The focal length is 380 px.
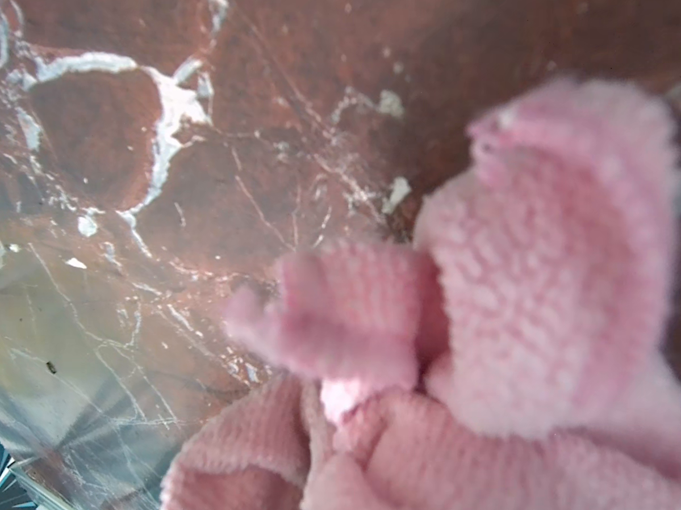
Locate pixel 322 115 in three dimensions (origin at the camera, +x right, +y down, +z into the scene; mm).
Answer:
(-3, -25, 72)

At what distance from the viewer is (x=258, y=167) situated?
86mm

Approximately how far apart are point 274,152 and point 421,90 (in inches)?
1.37

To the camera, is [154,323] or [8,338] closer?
[154,323]

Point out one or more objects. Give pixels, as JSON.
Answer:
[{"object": "cloth", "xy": [505, 361]}]

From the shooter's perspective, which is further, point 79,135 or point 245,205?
point 79,135

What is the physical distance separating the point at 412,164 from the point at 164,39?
60mm

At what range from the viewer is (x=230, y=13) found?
0.073 m

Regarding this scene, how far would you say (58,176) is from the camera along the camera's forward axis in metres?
0.133

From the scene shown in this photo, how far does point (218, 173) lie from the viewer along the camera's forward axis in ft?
0.306

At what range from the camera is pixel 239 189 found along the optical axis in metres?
0.092

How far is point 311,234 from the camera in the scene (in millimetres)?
87

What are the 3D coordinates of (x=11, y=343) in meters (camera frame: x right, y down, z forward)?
(-0.214, 0.054, 0.264)

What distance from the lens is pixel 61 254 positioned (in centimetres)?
16.1

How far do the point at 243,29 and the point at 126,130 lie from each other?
5.0cm

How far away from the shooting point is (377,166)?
0.071 meters

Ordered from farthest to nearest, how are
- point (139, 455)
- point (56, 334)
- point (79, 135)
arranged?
point (139, 455) > point (56, 334) > point (79, 135)

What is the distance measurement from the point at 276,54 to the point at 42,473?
0.577 meters
